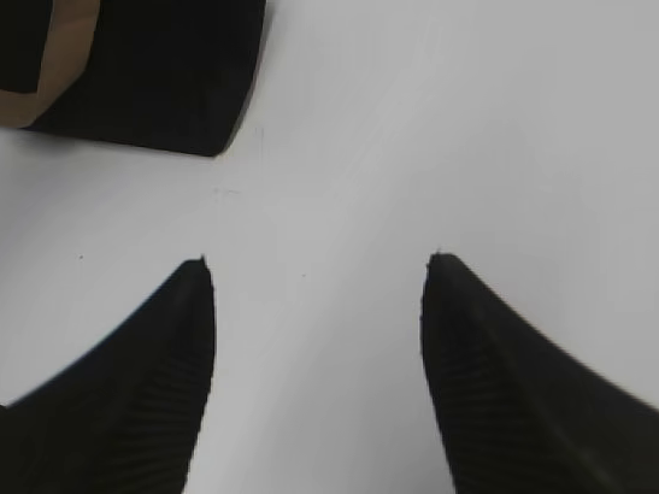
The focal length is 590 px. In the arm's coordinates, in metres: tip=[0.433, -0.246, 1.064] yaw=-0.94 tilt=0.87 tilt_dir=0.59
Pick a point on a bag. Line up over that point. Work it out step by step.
Bag: at (110, 29)
Going straight down, the gripper lands at: (295, 412)
Offset right in the image ≈ -0.114 m
Offset up in the image ≈ 0.210 m
Image right, in the arm's axes = (cos(yaw), sin(yaw)) = (cos(-0.94), sin(-0.94)) = (0.590, -0.808)
Image up, in the arm's axes = (-sin(yaw), cos(yaw)) = (0.808, 0.590)
Move = offset right × image right + offset up × image up = -0.114 × (0.590, -0.808) + 0.210 × (0.808, 0.590) = (0.102, 0.216) m
Goal = tip + move = (0.433, -0.246) + (0.102, 0.216) = (0.535, -0.030) m
Length of the move = √(0.102² + 0.216²) = 0.239 m
Already lined up (within 0.02 m)? 0.239 ≥ 0.02, so no
